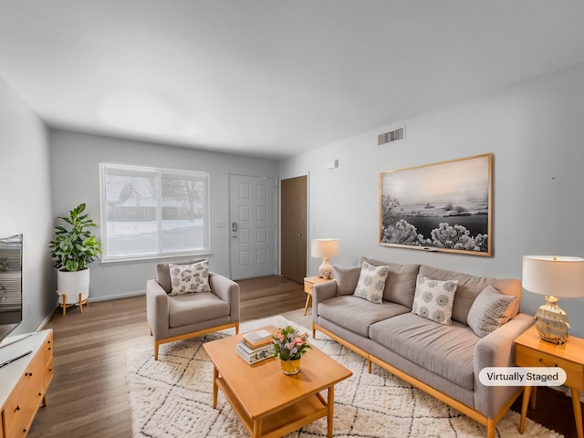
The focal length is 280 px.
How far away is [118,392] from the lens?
7.10 feet

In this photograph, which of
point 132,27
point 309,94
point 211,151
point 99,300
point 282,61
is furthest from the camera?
point 211,151

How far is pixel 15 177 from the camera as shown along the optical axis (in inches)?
107

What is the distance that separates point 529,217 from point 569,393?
4.59ft

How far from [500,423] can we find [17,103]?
16.1 ft

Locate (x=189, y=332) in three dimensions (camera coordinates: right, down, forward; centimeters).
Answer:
(-102, 113, 278)

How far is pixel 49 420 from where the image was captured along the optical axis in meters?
1.87

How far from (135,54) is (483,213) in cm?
331

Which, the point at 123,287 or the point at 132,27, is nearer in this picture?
the point at 132,27

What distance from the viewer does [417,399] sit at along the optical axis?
209 cm

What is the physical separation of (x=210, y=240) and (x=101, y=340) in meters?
2.52

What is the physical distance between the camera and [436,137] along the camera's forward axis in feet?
10.3

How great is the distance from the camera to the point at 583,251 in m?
2.17

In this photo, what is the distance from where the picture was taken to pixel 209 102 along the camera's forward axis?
297 centimetres

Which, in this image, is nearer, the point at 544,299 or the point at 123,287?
the point at 544,299

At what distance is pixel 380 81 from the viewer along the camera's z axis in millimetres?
2514

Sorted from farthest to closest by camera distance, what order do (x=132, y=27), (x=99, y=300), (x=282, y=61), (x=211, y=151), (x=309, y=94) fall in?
(x=211, y=151) → (x=99, y=300) → (x=309, y=94) → (x=282, y=61) → (x=132, y=27)

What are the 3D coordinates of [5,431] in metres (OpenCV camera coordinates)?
(-1.41, 1.04, 1.38)

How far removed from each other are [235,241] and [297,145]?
7.43ft

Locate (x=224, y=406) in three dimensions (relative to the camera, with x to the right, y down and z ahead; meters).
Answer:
(-0.49, 1.34, 2.00)

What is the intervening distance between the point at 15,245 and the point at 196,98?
6.37 feet

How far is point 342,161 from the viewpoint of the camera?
4.39 m

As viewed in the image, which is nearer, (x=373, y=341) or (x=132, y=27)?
(x=132, y=27)
